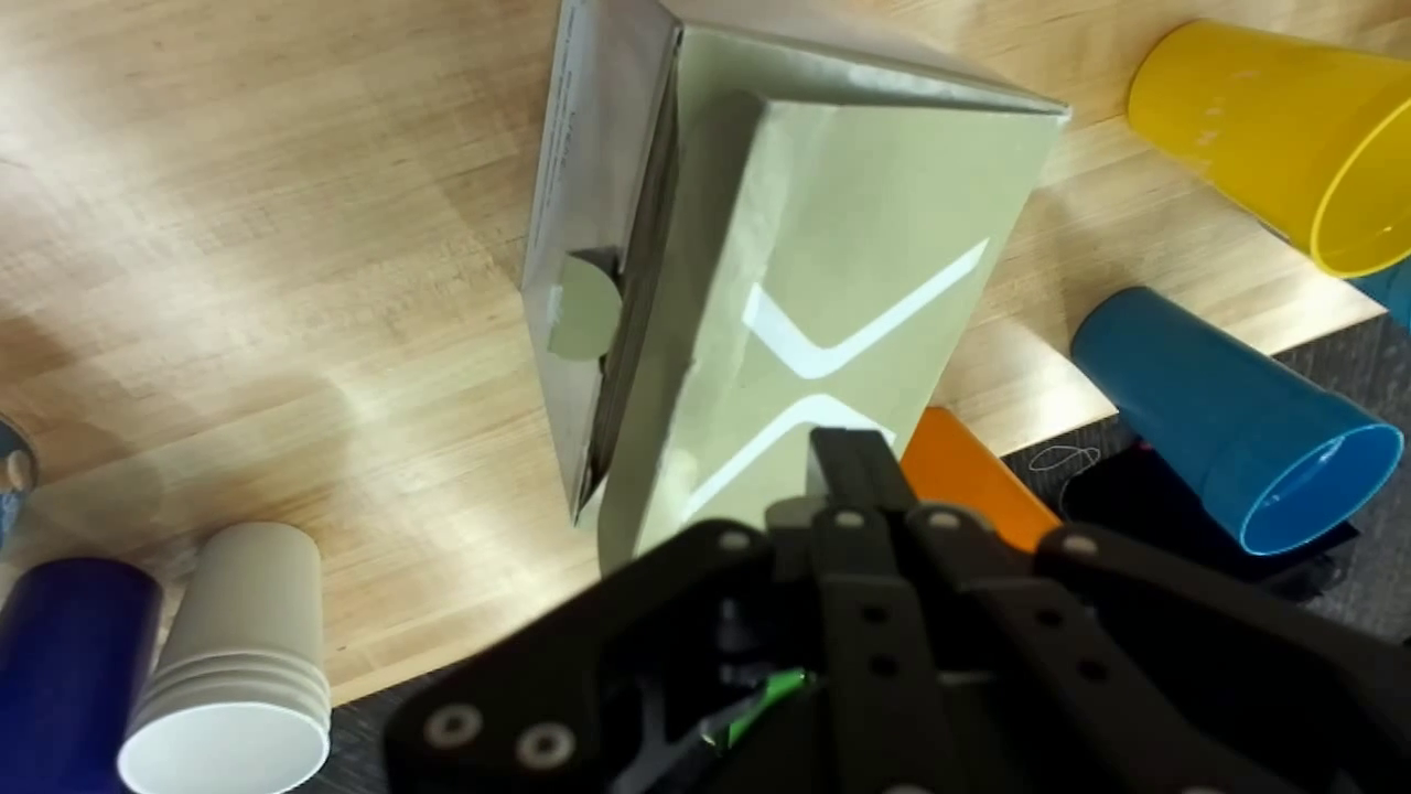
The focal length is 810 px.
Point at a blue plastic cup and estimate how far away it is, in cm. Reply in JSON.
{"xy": [1224, 415], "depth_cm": 41.5}
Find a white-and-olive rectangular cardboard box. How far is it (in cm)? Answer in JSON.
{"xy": [860, 221], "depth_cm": 19.7}
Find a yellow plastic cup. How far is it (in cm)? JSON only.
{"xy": [1258, 137], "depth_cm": 33.7}
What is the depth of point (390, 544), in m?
0.45
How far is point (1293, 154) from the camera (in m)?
0.32
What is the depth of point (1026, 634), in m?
0.09
